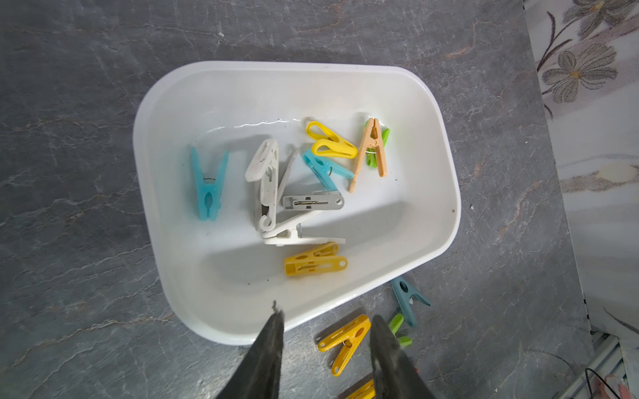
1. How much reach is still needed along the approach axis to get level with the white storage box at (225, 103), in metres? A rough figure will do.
About 0.12 m.
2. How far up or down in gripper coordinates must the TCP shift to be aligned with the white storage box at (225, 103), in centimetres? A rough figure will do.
It's 7 cm up in the gripper's frame.
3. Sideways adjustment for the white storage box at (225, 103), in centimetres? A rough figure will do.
Looks like 8 cm to the left.
